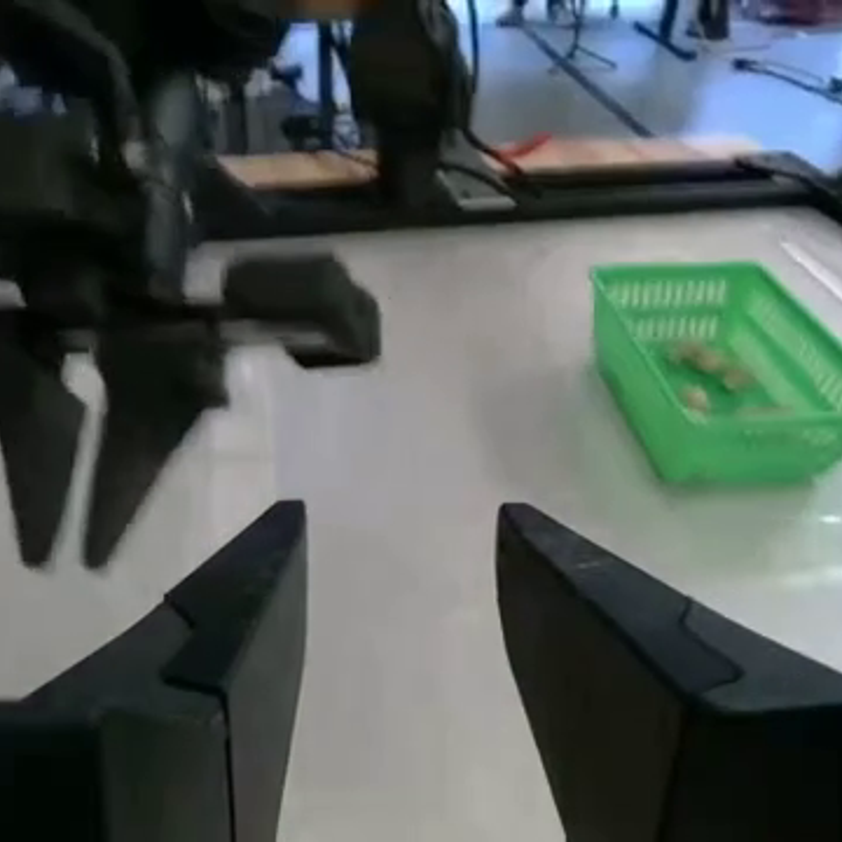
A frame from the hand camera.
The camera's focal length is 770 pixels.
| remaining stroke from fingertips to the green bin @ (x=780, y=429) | 25 centimeters. |
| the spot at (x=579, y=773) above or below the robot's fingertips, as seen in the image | Below. |
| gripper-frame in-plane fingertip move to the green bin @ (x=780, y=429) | Right: 20 centimeters, then down: 8 centimeters. |
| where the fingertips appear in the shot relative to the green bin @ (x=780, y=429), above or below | Below. |
